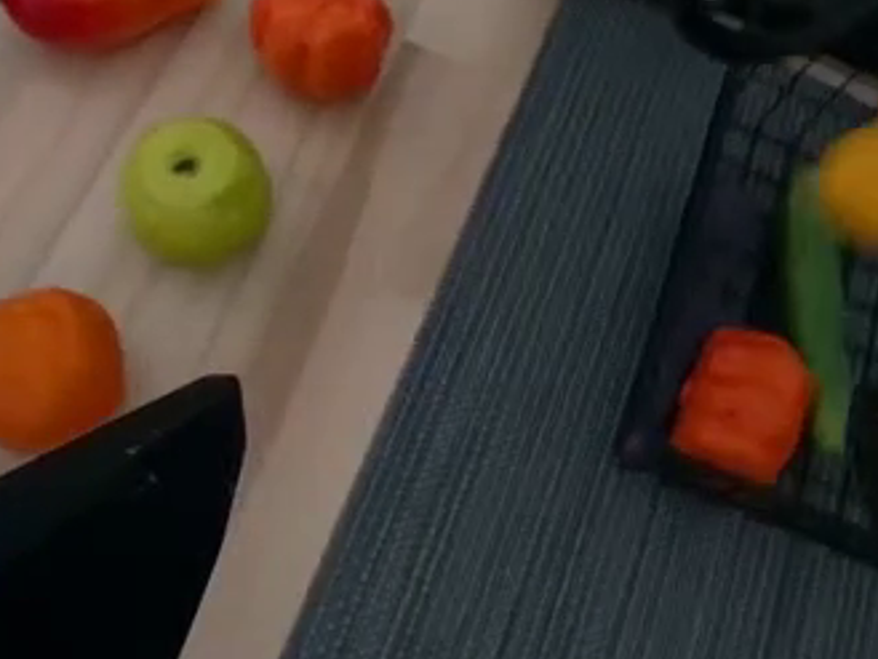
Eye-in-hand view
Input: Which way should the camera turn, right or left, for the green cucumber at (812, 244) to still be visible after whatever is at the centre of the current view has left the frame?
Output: right
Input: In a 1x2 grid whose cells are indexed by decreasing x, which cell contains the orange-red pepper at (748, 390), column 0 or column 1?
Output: column 0
